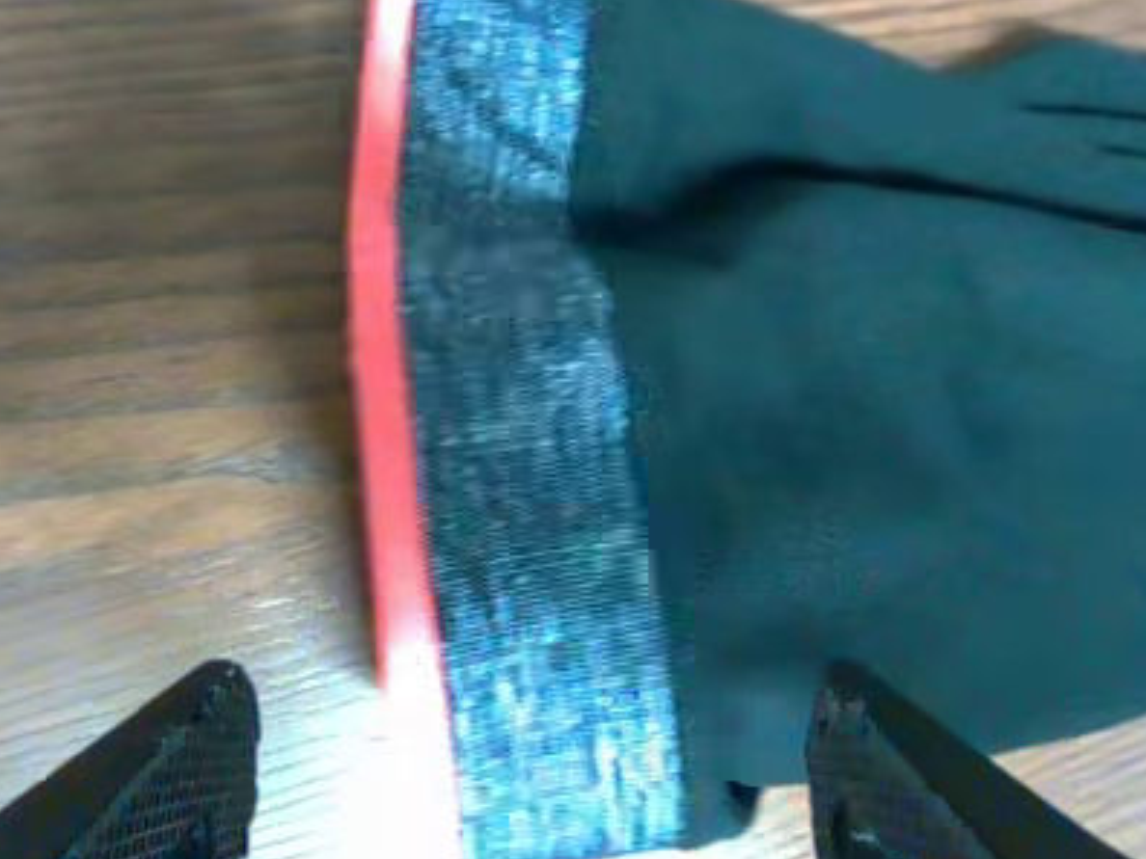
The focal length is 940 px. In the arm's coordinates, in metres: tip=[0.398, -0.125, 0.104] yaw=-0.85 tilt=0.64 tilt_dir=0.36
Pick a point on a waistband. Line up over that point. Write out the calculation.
Waistband: pixel (525, 377)
Spot straight below the gripper: (396, 616)
Gap right in the picture: about 0.026 m
Gap up in the picture: about 0.048 m
Picture right, in the arm's axes = (cos(yaw), sin(yaw)) = (cos(-0.85), sin(-0.85)) = (0.660, -0.751)
Picture up, in the arm's axes = (-sin(yaw), cos(yaw)) = (0.751, 0.660)
Move = gap right * picture right + gap up * picture up = 0.026 * (0.660, -0.751) + 0.048 * (0.751, 0.660) = (0.053, 0.012) m
Goal = tip + move = (0.398, -0.125) + (0.053, 0.012) = (0.451, -0.113) m
Length of the move = sqrt(0.053^2 + 0.012^2) = 0.054 m
Lined up to begin with (within 0.02 m)? 0.054 >= 0.02, so no
